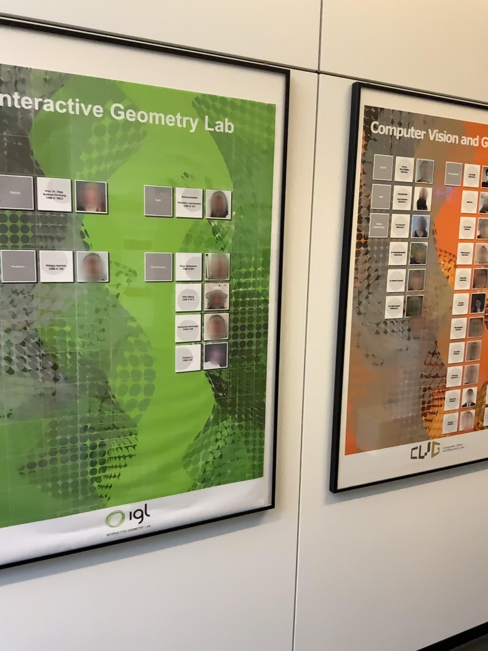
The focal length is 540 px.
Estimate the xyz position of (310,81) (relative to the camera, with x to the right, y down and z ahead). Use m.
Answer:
(0.19, -0.68, 1.56)

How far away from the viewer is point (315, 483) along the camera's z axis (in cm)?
179

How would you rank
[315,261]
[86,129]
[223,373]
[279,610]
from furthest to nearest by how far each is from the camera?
[279,610]
[315,261]
[223,373]
[86,129]

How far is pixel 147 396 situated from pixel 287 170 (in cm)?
76

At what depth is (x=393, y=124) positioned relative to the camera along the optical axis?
170 centimetres

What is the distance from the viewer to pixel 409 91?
1717mm

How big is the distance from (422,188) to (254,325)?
29.2 inches

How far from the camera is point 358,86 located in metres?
1.63

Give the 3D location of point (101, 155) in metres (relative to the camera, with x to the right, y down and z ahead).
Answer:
(-0.34, -0.40, 1.32)

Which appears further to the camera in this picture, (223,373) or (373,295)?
(373,295)

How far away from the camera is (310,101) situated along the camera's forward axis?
61.7 inches

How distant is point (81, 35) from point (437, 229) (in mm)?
1231

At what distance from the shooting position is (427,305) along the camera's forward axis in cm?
187

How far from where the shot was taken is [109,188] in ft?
4.41

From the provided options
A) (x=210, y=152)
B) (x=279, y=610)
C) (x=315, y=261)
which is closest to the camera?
(x=210, y=152)

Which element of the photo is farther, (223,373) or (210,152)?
(223,373)

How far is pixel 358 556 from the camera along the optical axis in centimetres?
193

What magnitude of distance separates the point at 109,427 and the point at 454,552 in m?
1.55

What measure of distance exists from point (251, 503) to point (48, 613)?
0.63m

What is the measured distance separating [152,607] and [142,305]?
905 mm

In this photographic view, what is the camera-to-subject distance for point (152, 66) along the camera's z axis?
52.9 inches

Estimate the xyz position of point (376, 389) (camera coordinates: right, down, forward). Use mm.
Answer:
(448, 238, 1824)

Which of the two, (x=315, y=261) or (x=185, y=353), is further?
(x=315, y=261)
